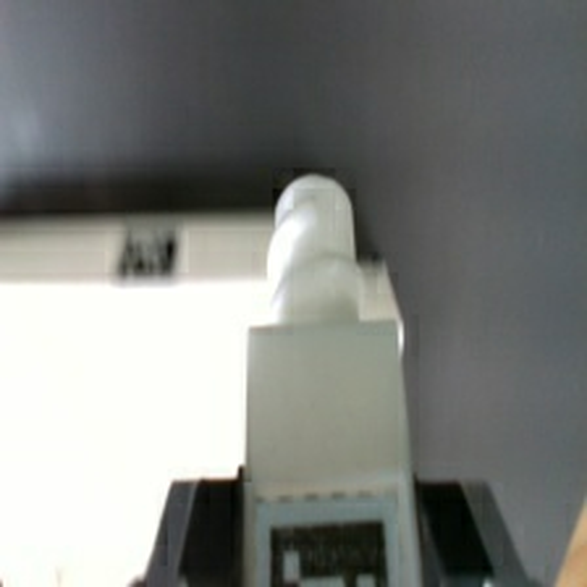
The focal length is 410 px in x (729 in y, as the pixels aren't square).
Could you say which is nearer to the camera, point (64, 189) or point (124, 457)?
point (64, 189)

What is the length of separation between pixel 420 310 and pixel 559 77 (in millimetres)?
82

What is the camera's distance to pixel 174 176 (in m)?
0.174

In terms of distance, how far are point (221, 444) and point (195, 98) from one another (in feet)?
0.346

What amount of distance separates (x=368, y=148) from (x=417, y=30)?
0.106 ft

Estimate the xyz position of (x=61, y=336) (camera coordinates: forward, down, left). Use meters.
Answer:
(0.192, 0.012, 0.109)

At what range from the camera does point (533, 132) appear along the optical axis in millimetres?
183

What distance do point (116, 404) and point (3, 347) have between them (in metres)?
0.051

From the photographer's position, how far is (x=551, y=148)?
187 mm

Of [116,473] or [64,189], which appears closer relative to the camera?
[64,189]

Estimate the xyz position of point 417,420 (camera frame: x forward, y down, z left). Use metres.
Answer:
(0.230, 0.041, -0.067)

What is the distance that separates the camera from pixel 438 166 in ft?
0.602

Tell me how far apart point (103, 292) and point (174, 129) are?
1.78 inches

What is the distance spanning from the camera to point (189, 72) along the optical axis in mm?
162

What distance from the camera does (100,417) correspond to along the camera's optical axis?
0.684 ft

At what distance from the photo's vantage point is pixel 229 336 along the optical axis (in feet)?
0.657

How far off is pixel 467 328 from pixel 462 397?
2.6 cm

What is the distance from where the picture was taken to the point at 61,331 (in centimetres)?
19.1

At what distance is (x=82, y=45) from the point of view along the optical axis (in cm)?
15.6

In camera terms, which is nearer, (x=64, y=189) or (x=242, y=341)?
(x=64, y=189)

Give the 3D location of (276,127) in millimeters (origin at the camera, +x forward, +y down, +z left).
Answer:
(172, -38, 9)
